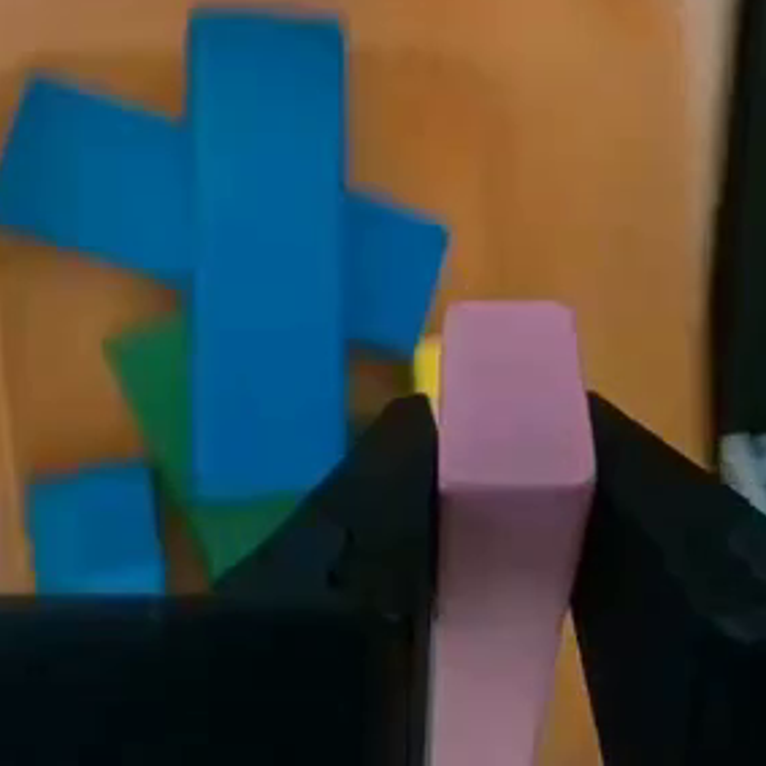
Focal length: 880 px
the long blue block @ (263, 58) size along longest axis: 8 centimetres.
